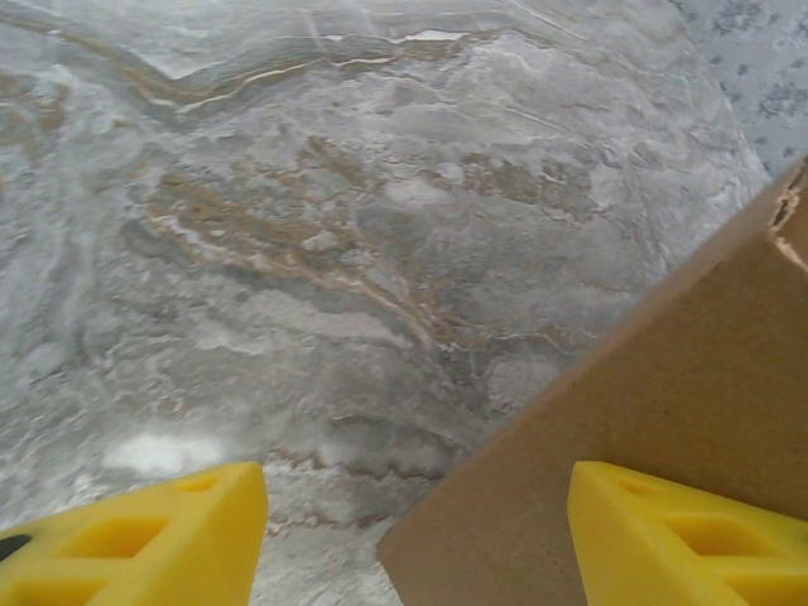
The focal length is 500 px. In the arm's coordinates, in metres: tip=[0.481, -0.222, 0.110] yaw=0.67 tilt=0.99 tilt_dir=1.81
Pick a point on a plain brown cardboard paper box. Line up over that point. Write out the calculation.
Plain brown cardboard paper box: at (691, 394)
Spot straight below the gripper: (271, 503)
Offset right in the image ≈ 0.021 m
Offset up in the image ≈ 0.012 m
Image right, in the arm's axes = (cos(yaw), sin(yaw)) = (cos(0.67), sin(0.67)) = (0.784, 0.621)
Image up, in the arm's axes = (-sin(yaw), cos(yaw)) = (-0.621, 0.784)
Move = offset right · image right + offset up · image up = 0.021 · (0.784, 0.621) + 0.012 · (-0.621, 0.784) = (0.009, 0.022) m
New position = tip + move = (0.481, -0.222) + (0.009, 0.022) = (0.490, -0.200) m
Length of the move = √(0.009² + 0.022²) = 0.024 m
Lined up to begin with (within 0.02 m)? 0.024 ≥ 0.02, so no
